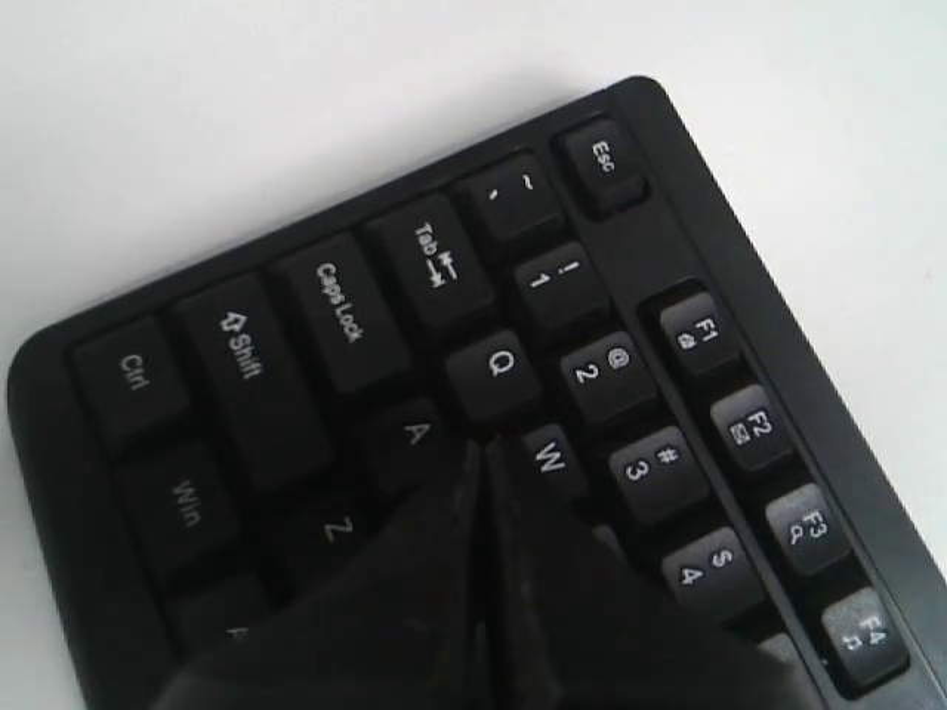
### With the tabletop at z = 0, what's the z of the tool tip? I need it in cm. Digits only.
2.5

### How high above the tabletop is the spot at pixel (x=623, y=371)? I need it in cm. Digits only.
2.1

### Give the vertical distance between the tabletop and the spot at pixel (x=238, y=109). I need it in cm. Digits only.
0.0

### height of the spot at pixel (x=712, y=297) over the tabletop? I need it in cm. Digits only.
2.1

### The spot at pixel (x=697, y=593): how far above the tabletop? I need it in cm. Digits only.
2.1

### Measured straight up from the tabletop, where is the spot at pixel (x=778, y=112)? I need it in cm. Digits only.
0.0

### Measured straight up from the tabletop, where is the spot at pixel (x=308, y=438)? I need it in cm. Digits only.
1.9

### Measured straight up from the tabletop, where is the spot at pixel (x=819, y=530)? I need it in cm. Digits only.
2.2

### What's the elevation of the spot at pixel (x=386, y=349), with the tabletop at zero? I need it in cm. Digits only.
2.0

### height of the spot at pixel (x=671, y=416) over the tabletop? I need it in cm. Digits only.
2.0

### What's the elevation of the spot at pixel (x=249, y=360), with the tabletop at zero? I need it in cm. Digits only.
1.9

